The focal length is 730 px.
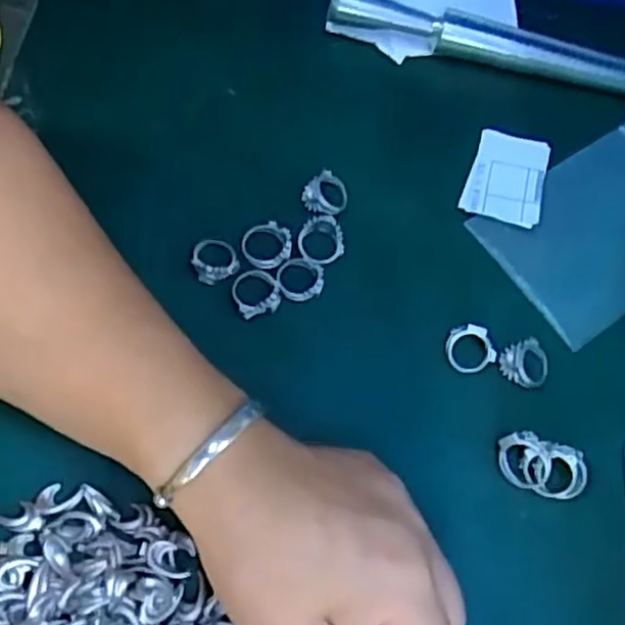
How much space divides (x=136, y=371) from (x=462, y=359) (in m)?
0.156

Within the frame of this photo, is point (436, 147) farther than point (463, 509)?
Yes

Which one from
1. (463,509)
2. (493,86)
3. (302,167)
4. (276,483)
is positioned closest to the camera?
(276,483)

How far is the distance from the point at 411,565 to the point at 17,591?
0.484 feet

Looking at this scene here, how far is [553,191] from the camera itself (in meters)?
0.378

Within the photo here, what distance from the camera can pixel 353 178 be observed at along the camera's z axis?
1.212ft

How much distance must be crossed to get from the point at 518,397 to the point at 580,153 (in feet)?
0.455

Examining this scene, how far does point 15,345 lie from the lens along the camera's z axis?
260 mm

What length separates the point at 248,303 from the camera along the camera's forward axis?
0.333m

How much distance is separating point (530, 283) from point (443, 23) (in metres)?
0.144

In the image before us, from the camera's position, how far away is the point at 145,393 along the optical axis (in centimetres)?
24.7

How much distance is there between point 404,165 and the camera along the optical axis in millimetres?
380

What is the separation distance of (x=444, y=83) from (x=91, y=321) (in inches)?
9.73

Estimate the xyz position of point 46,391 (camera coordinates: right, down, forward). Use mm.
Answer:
(-100, 30, 269)

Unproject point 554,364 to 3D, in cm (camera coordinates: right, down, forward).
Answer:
(11.0, 2.3, 34.3)

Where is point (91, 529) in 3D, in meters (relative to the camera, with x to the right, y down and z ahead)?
(-0.089, 0.087, 0.287)

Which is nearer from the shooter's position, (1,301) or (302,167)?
(1,301)

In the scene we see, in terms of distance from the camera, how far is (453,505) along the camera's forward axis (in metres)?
0.318

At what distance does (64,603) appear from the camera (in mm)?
267

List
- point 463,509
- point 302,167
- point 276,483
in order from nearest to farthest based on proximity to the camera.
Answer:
point 276,483
point 463,509
point 302,167

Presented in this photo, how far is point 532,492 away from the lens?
322 mm

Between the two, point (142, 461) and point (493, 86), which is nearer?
point (142, 461)

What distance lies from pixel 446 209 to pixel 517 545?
0.523ft
